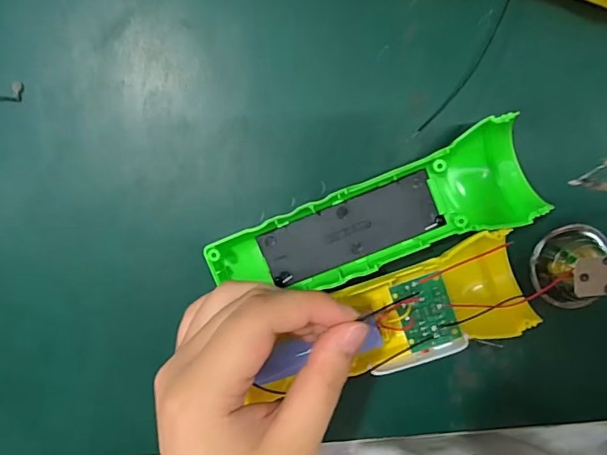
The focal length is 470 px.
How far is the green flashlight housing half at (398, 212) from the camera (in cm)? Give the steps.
Opposite edges: (213, 280), (520, 163)
Actual size: about 16.4 cm
Size in the image = sqrt((520 - 213)^2 + (280 - 163)^2) = 329 px
Distance from the camera = focal length * actual size / size in the image = 470 * 16.4 / 329 = 23.4 cm
